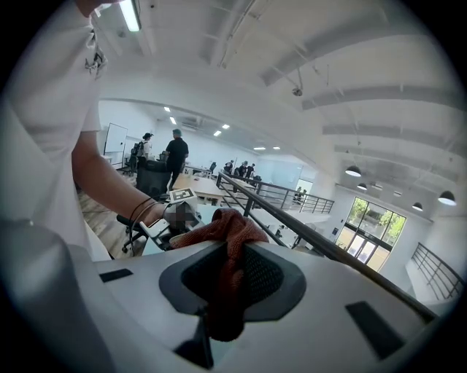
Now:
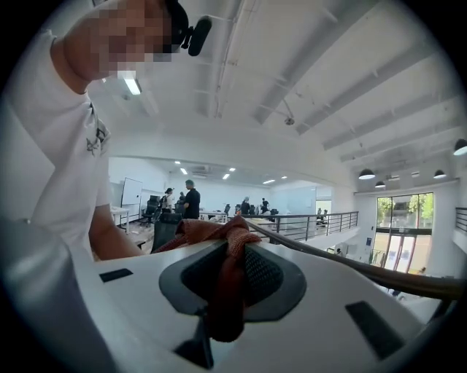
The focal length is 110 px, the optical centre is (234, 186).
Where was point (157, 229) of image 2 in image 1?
[139, 178]
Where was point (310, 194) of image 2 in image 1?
[295, 172]
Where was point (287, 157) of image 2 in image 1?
[284, 128]
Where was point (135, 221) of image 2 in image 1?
[118, 169]
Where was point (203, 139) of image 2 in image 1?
[201, 88]
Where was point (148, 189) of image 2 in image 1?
[133, 137]
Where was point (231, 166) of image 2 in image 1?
[225, 122]
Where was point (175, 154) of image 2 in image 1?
[166, 98]
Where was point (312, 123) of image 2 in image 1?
[320, 103]
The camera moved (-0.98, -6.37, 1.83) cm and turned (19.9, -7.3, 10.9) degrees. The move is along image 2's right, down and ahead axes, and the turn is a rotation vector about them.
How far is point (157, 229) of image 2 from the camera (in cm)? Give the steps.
Same point in image 1: (139, 178)
Lens distortion: too large to triangulate
Estimated depth ≈ 142.9 cm
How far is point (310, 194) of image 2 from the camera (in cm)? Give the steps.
Same point in image 1: (295, 172)
Lens distortion: too large to triangulate
Estimated depth ≈ 470.4 cm
